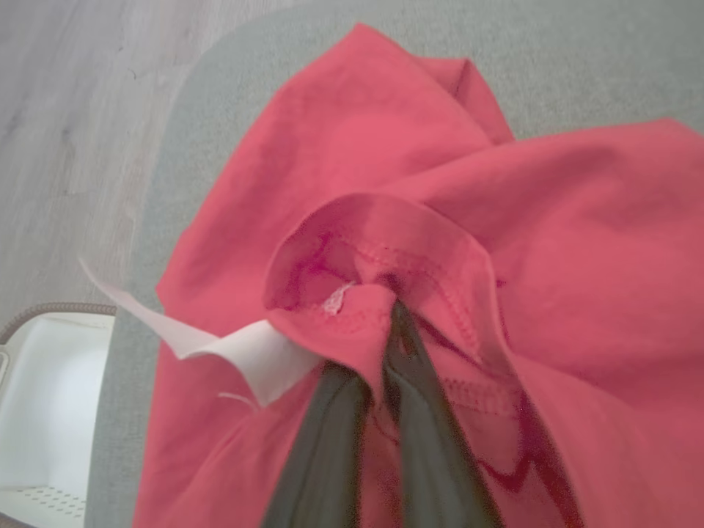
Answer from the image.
The white basket located at (x=31, y=411) appears at a camera distance of 45.2 cm.
Between the surface at (x=227, y=45) and the surface at (x=10, y=127), the one that comes first in depth is the surface at (x=227, y=45).
From the viewpoint of this photo, the surface at (x=18, y=358) is 46.0 cm away.
As for the surface at (x=589, y=45) and the surface at (x=245, y=86), the farther away is the surface at (x=245, y=86).
When the surface at (x=203, y=28) and the surface at (x=681, y=80) are compared by distance to the camera, the closer is the surface at (x=681, y=80).
distance from the surface at (x=18, y=358) to the white basket located at (x=31, y=411) is roughly 6.8 cm
